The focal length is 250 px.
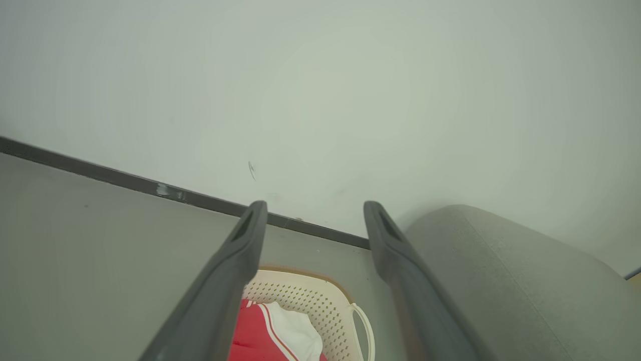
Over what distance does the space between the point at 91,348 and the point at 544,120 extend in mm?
1073

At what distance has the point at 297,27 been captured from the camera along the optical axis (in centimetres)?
46.0

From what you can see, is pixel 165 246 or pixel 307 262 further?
pixel 307 262

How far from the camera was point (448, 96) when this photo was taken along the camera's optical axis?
1.857 ft

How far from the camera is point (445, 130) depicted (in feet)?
2.036

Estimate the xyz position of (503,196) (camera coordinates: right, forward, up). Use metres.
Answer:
(0.592, 0.779, -0.073)

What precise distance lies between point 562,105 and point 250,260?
33.56 inches

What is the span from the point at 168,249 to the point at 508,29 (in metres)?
0.876

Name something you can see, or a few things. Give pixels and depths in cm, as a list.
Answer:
- clothing [260, 336]: 41.2 cm

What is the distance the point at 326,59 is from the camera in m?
0.499

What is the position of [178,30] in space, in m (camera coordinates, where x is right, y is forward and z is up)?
(-0.261, 0.440, 0.265)

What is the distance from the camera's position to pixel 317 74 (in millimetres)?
514

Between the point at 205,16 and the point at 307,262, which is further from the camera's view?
the point at 307,262

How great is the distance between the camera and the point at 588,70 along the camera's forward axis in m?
0.550

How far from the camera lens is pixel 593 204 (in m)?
0.851

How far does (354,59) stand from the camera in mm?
504

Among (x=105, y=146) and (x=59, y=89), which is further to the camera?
(x=105, y=146)

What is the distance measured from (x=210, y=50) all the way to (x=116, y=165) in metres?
0.379
